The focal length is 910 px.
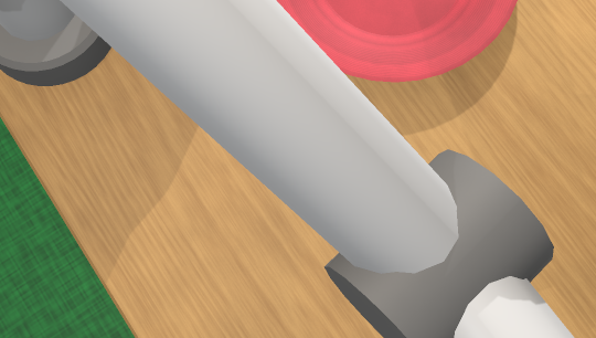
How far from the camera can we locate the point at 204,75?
314mm

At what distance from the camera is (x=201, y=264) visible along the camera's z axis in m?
0.58

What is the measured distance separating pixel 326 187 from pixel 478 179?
7.9cm

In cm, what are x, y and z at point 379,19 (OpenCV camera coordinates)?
(5.5, -10.2, 61.8)

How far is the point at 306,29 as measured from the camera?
1.993ft

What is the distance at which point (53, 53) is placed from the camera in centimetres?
58.7

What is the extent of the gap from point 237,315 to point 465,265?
22.5 cm

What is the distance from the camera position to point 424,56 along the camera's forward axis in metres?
0.60

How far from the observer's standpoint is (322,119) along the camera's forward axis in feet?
1.10

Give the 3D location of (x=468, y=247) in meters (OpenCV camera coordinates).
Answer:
(0.072, 0.033, 0.381)

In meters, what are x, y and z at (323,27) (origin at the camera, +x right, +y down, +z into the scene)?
(0.017, -0.095, 0.611)

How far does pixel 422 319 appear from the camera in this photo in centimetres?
37.6

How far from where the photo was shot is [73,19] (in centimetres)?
59.3

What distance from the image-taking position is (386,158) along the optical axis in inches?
14.02
